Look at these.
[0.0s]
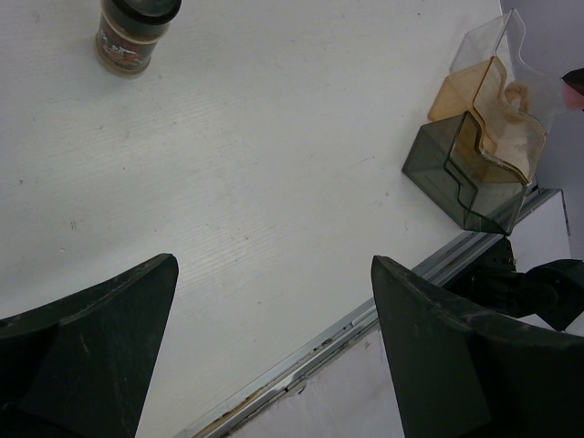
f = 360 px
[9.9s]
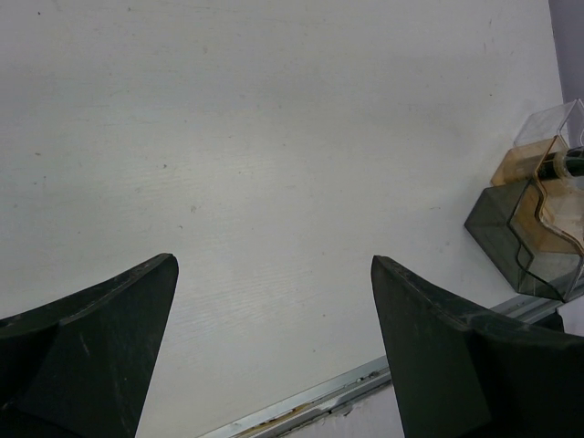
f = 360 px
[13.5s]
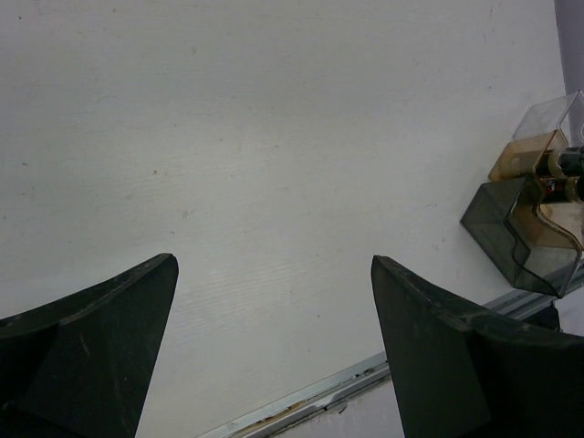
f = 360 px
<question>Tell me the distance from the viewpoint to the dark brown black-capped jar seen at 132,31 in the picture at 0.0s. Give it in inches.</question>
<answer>8.3 inches</answer>
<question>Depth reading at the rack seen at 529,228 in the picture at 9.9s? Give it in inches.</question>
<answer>20.0 inches</answer>
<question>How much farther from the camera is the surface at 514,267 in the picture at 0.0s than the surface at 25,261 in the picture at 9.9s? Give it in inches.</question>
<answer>11.9 inches</answer>
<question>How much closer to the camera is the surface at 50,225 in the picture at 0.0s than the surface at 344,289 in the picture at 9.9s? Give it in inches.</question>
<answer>5.1 inches</answer>
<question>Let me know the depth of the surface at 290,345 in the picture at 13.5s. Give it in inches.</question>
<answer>14.5 inches</answer>
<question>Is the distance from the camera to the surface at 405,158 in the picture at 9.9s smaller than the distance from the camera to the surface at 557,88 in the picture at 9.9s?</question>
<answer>yes</answer>
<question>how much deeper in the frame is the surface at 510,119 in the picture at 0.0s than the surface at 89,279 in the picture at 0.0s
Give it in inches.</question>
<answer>8.9 inches</answer>
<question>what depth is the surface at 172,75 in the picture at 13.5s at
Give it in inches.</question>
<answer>12.5 inches</answer>
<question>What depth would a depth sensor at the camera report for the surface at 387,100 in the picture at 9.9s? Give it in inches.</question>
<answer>17.0 inches</answer>
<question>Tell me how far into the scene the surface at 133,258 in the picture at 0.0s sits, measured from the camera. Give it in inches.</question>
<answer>11.5 inches</answer>
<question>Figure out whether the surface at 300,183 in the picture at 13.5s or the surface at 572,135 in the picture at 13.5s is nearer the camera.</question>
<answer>the surface at 300,183 in the picture at 13.5s</answer>
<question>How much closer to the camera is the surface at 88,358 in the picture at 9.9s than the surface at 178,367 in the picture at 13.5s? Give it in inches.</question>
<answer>9.3 inches</answer>
